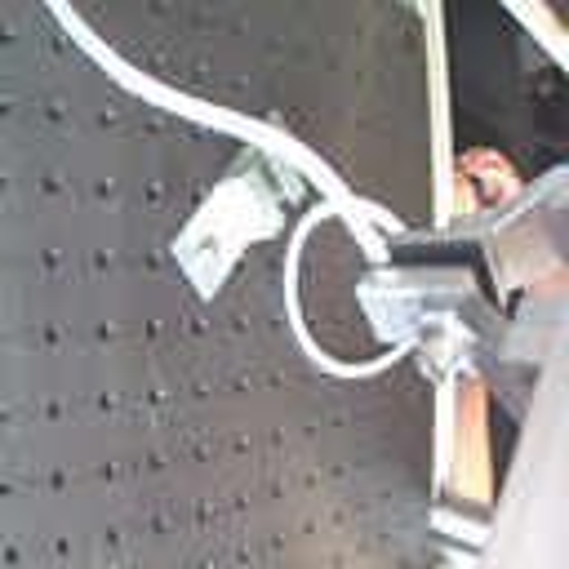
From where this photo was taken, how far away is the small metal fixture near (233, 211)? 23.7 cm.
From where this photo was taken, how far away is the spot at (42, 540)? 18.1 cm.
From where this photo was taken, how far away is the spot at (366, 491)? 31.0 cm.
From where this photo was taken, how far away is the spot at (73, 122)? 19.3 cm.
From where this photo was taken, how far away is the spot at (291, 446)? 26.8 cm.
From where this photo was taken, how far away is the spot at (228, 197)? 23.3 cm.
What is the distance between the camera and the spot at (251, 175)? 21.9 cm.
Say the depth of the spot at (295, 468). 27.0 cm.
